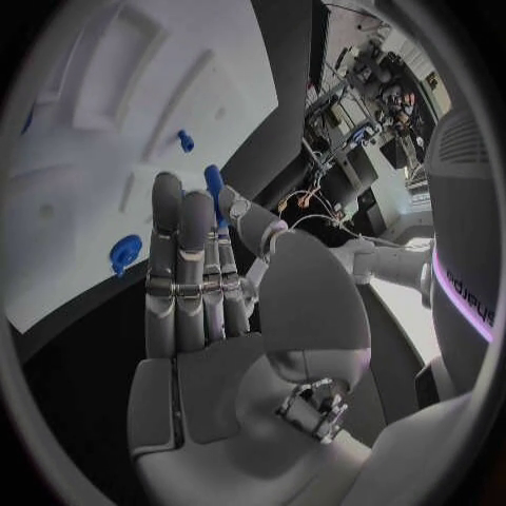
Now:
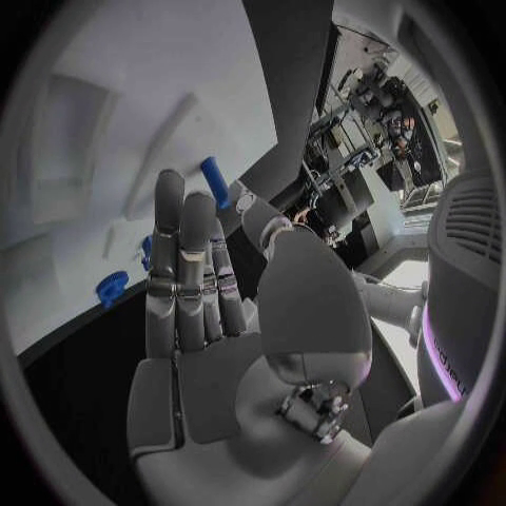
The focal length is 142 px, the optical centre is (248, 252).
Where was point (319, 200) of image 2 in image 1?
[324, 179]
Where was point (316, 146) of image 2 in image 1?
[317, 125]
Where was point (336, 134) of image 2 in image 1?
[336, 112]
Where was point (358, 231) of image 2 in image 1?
[365, 212]
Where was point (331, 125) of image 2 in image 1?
[330, 104]
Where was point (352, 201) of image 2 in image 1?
[356, 177]
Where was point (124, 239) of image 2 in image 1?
[141, 192]
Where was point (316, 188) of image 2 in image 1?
[320, 167]
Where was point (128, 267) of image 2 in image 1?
[141, 230]
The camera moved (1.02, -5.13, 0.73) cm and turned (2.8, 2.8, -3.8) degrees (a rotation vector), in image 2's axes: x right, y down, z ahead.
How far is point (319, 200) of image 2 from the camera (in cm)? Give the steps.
Match in image 1: (324, 179)
Lens distortion: too large to triangulate
Estimated depth: about 113.3 cm
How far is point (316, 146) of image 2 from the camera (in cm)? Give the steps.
Match in image 1: (317, 125)
Lens distortion: too large to triangulate
Estimated depth: about 104.3 cm
